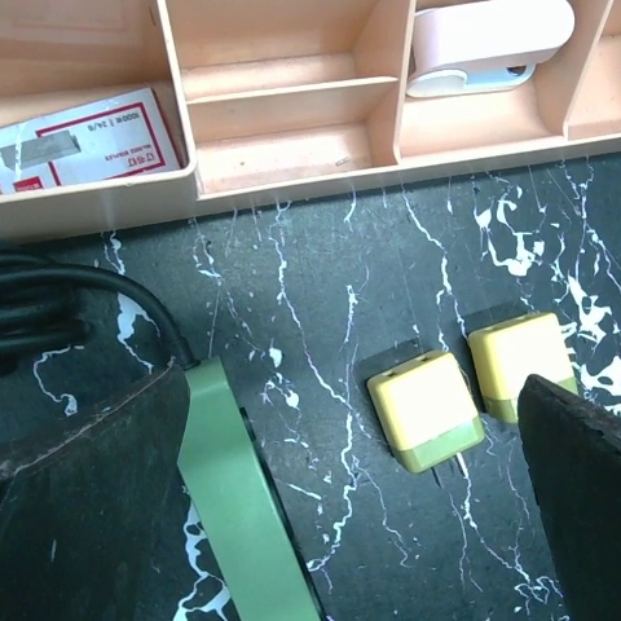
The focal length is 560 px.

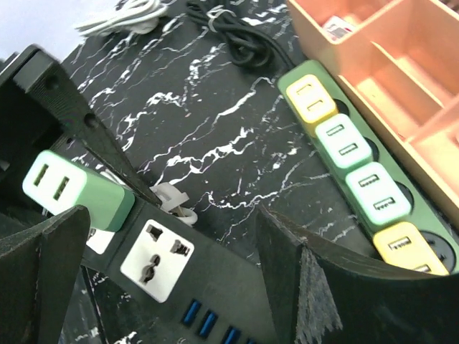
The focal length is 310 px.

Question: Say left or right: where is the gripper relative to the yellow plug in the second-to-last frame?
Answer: left

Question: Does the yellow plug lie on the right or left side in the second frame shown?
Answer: right

